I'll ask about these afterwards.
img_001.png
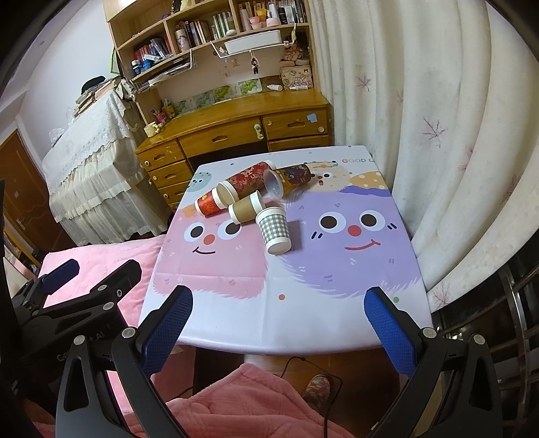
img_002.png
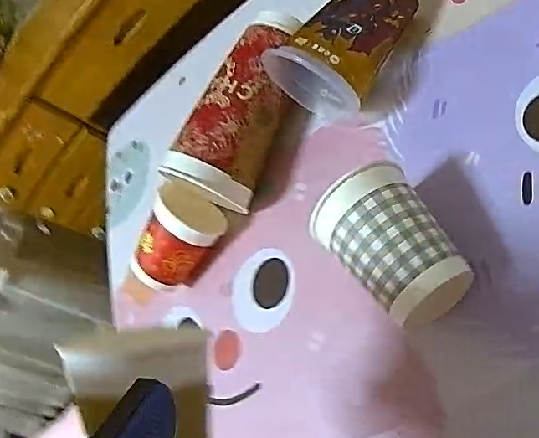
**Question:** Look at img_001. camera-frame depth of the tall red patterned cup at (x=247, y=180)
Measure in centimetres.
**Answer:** about 62.7 centimeters

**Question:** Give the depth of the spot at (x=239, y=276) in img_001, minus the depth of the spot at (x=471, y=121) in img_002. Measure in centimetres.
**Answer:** 12.9 centimeters

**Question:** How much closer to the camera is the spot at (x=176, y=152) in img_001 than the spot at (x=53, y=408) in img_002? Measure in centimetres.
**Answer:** 79.7 centimeters

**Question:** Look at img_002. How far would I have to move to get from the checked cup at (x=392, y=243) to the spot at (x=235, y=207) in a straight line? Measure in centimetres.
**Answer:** about 20.4 centimeters

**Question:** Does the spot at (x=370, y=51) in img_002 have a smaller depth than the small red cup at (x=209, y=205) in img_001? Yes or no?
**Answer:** yes

